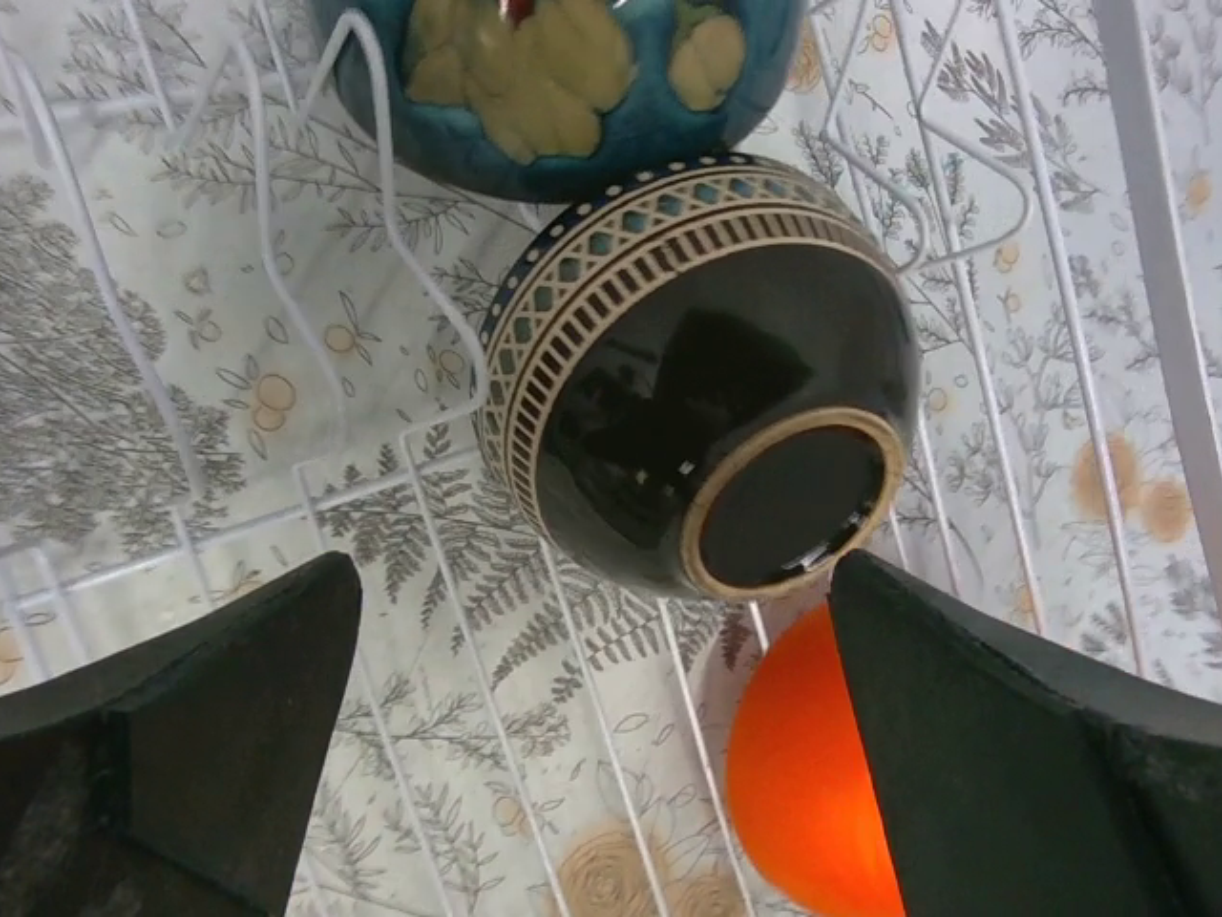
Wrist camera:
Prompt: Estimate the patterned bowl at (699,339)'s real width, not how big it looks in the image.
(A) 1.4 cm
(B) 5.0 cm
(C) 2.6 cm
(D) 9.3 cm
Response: D

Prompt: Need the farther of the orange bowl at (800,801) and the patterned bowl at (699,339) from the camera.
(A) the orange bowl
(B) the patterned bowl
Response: A

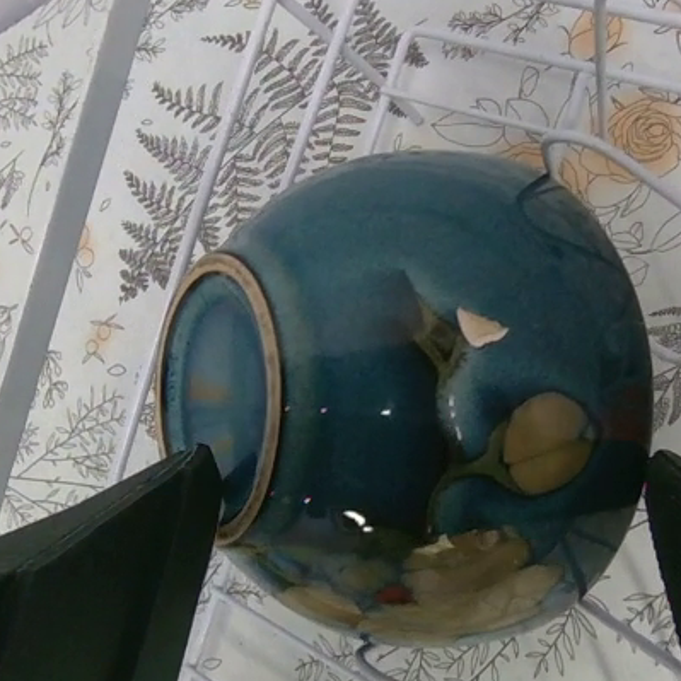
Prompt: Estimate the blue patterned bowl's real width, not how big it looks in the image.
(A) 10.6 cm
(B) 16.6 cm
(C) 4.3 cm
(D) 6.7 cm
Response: A

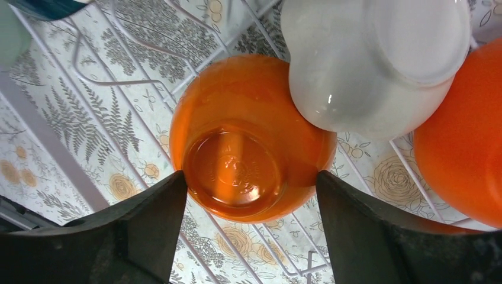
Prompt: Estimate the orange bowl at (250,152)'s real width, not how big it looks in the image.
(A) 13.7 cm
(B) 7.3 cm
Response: B

